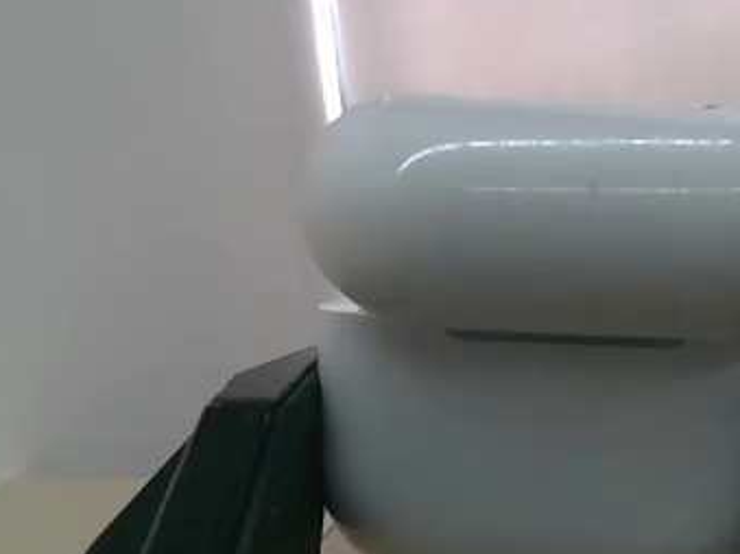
1. From the camera, how far is the white case located at (562, 378), in centimeters?
8.4
2. From the camera, how far is the point at (409, 520), in centimeters?
8.7
3. From the camera, how far is the point at (339, 129), in centimeters?
7.8
4. From the camera, how far is the point at (590, 175), in centimeters?
7.2
5. From the camera, how far is the point at (562, 408), in centimeters?
8.4
6. From the camera, how far is the point at (725, 131), in centimeters?
7.3
7. depth of the point at (625, 169)
Report lengths in centimeters.
7.2
8. Work out how far the point at (664, 441) is from the camera's viewpoint. Report lengths in centimeters.
8.3
